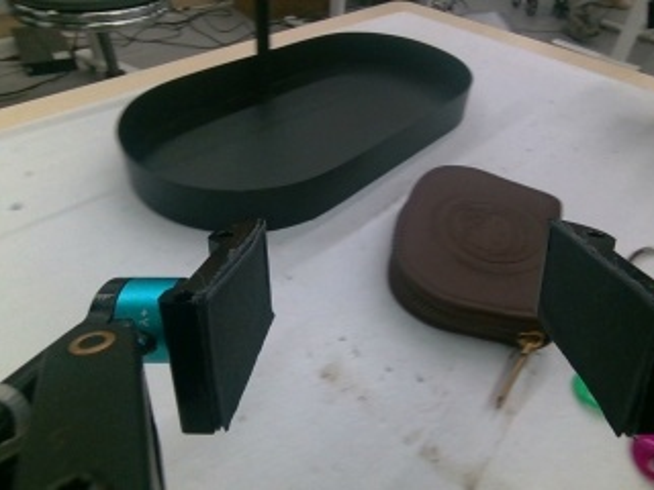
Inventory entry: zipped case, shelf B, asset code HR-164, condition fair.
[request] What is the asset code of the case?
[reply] The asset code is HR-164.
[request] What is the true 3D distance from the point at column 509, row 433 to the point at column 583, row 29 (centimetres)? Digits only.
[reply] 302.8
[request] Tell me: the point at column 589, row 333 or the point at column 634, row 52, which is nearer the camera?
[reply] point at column 589, row 333
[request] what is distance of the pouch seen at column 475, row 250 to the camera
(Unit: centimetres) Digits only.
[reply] 21.2
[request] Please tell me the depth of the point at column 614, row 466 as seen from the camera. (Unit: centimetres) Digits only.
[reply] 16.4
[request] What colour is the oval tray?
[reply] The oval tray is black or a very dark green.
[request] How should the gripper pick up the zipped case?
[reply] Close the jaws gently on its sides, keeping clear of the dangling zip pull.
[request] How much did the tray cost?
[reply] Can't tell from the photo.
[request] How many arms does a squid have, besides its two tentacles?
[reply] A squid has eight arms besides its two tentacles.
